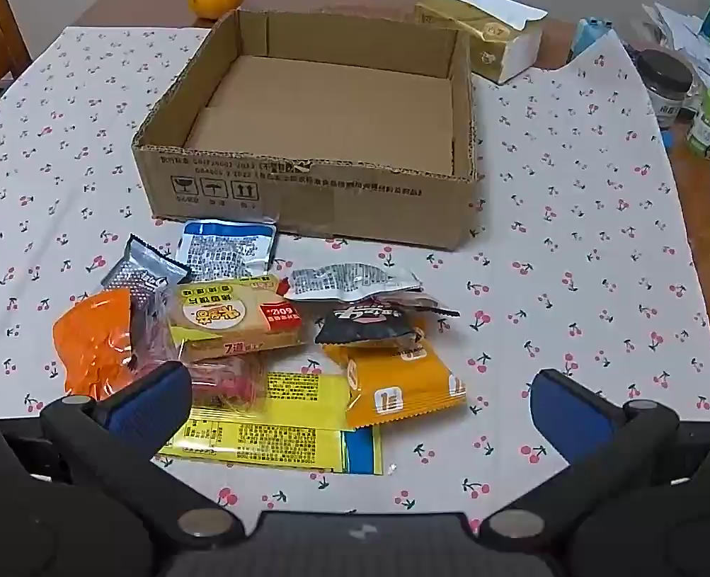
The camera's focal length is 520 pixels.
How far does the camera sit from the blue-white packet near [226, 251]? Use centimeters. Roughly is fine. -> 39
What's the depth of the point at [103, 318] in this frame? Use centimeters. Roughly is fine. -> 32
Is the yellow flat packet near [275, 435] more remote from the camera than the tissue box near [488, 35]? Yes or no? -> no
